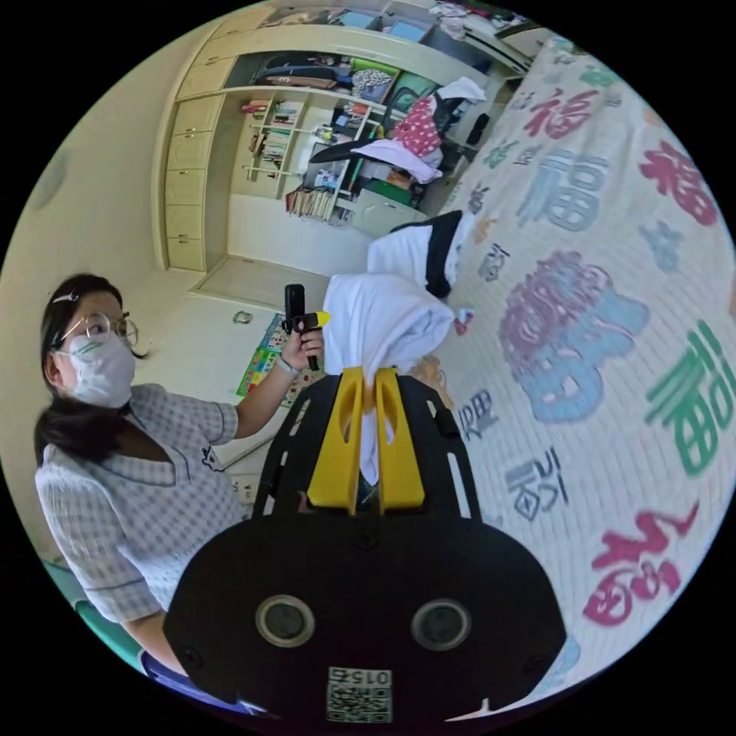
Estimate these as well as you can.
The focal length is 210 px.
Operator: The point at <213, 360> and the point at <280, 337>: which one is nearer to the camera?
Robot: The point at <213, 360>.
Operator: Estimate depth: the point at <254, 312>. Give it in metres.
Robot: 1.7 meters.
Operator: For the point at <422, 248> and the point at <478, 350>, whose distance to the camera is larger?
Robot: The point at <422, 248>.
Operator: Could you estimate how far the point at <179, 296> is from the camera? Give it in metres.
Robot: 1.5 meters.
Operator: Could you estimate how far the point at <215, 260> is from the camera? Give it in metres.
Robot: 1.9 meters.
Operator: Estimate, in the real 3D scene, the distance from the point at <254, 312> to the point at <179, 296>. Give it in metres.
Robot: 0.8 meters.
